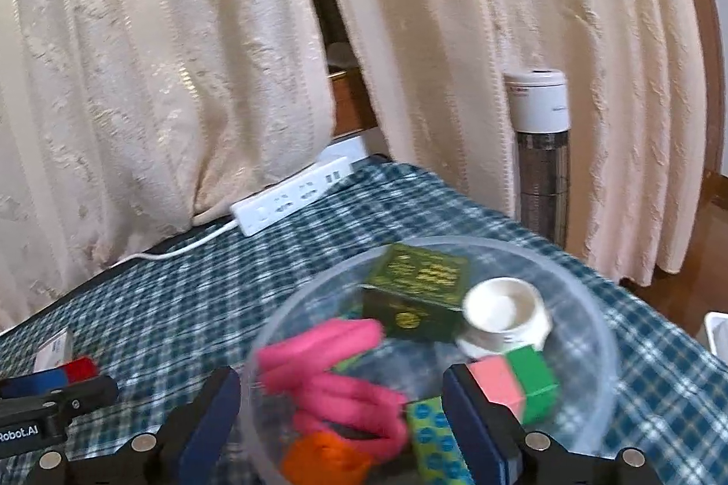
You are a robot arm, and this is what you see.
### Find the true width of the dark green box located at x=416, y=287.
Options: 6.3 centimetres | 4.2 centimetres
6.3 centimetres

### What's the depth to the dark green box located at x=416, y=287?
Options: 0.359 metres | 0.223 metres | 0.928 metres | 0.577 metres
0.223 metres

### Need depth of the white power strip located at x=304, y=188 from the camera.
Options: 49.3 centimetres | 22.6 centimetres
49.3 centimetres

